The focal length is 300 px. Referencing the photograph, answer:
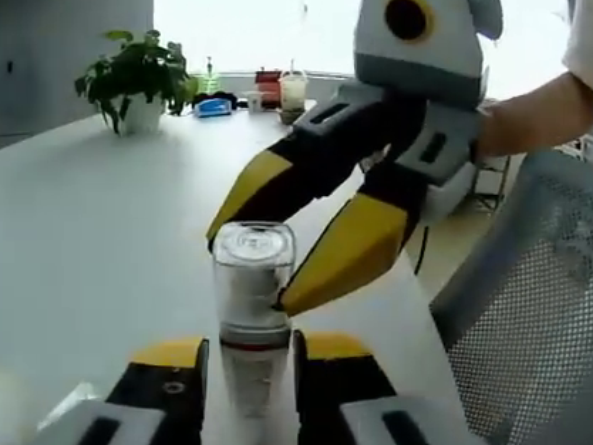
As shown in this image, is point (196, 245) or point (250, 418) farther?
point (196, 245)

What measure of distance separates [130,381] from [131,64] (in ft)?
2.853

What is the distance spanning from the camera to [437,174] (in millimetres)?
110

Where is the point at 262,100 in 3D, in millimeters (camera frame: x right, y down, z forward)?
(-140, -534, 1237)

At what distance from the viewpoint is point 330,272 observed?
0.300ft

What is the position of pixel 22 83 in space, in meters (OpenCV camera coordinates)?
(-2.674, -1.343, 1.788)

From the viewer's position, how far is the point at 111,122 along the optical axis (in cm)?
71.7

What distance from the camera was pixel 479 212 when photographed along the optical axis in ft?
7.764

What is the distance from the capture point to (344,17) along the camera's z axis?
1.938 metres

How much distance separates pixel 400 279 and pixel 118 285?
26.4 cm

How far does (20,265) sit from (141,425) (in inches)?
12.32

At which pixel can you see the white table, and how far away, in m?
(29, 238), 0.269 m

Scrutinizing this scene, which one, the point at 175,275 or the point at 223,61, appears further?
the point at 223,61

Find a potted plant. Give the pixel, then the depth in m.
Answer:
[135, 81], 0.686 m

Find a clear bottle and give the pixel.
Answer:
(253, 316)

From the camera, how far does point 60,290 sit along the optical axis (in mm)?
210

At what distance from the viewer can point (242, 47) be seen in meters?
2.034

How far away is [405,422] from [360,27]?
173 mm

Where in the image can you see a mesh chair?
(569, 309)

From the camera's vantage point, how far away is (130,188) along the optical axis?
42.5 centimetres

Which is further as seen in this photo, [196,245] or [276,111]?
[276,111]
